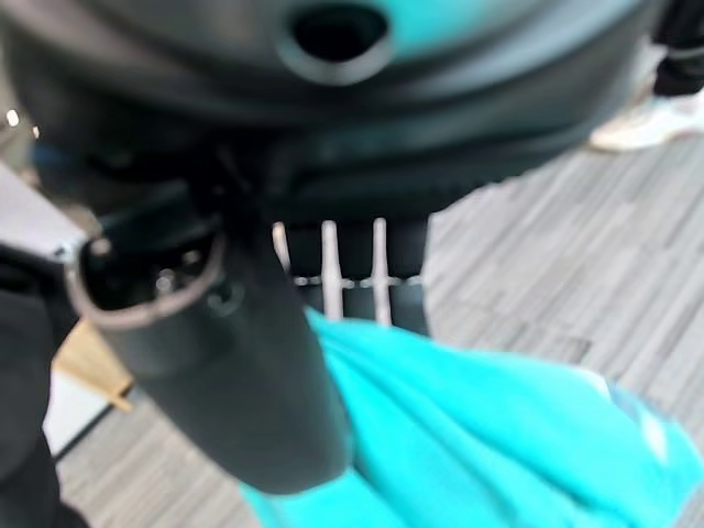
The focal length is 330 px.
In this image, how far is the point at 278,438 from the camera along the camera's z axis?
7.8cm

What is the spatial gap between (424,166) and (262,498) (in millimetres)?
101

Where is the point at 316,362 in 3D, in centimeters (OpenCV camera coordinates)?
(-0.8, 2.1, 8.1)

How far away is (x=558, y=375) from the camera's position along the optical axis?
121 millimetres

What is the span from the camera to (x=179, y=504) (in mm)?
1087

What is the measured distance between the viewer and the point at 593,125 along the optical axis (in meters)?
0.063

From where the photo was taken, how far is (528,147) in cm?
6.3

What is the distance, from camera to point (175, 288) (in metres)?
0.065

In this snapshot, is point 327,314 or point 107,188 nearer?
point 107,188

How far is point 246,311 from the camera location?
6.5cm

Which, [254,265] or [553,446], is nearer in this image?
[254,265]

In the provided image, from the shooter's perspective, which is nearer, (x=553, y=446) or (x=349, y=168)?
(x=349, y=168)

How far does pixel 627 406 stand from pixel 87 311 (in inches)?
6.58

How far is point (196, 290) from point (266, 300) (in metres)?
0.013

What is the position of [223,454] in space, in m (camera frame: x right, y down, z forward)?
(-0.030, 0.043, 0.079)

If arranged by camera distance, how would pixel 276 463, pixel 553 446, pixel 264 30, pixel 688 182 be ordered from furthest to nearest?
pixel 688 182 > pixel 553 446 > pixel 276 463 > pixel 264 30

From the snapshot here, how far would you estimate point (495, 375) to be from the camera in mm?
117

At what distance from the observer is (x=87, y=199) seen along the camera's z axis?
6.6 cm

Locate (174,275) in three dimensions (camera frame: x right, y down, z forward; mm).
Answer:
(-36, 0, 68)

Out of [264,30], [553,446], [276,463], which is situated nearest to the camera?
[264,30]

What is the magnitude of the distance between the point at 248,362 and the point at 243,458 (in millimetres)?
29

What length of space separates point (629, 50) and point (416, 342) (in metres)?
0.092

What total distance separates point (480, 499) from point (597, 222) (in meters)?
1.051
